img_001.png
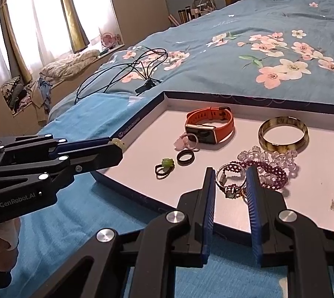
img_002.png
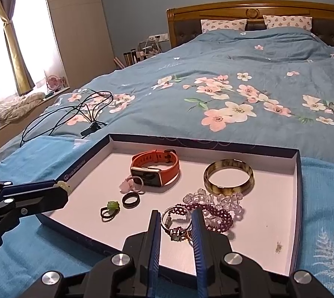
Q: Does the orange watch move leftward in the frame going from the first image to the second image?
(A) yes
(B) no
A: A
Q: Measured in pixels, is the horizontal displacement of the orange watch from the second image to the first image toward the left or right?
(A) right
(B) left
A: A
